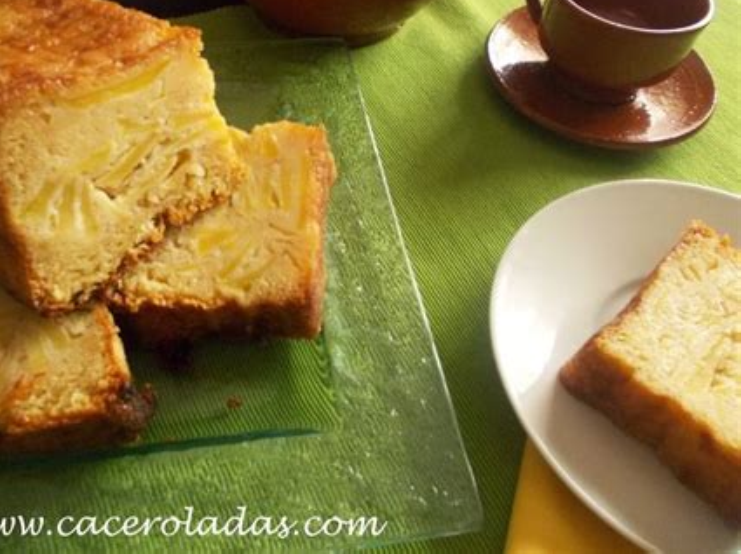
Question: So how long's the brown saucer? (Unit: centimeters)
Answer: 12.4

Question: Report the depth value at the brown teacup. (Unit: centimeters)
Answer: 71.4

